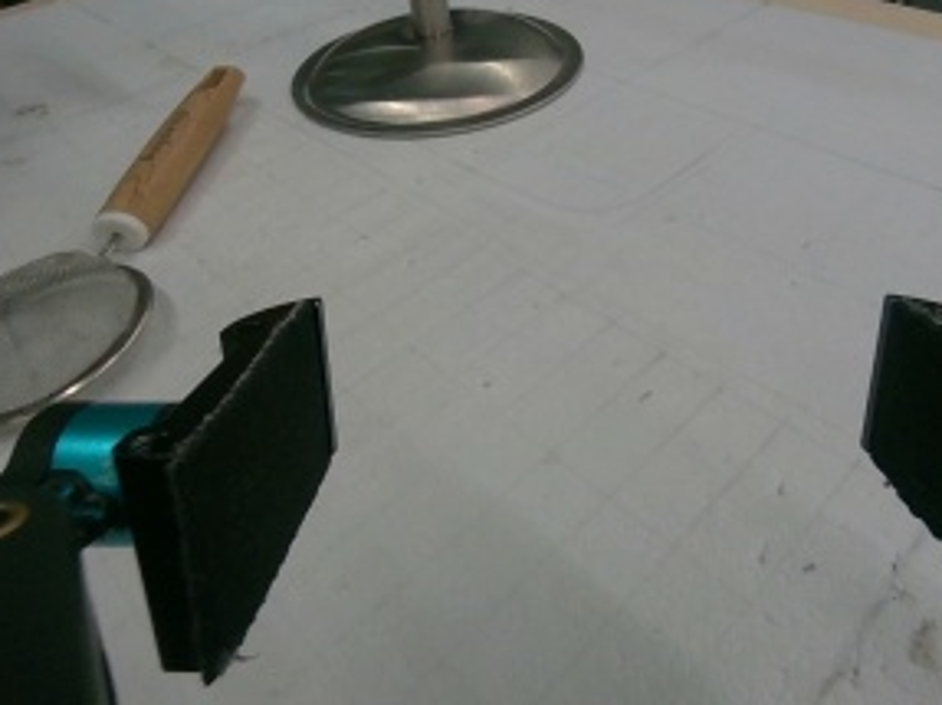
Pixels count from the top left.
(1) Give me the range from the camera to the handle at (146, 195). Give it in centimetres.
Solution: ~26.7 centimetres.
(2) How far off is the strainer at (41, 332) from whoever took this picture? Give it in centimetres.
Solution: ~22.8 centimetres.
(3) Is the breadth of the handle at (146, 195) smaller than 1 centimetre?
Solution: No.
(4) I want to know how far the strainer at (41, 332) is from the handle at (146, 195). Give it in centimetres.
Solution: ~6.5 centimetres.
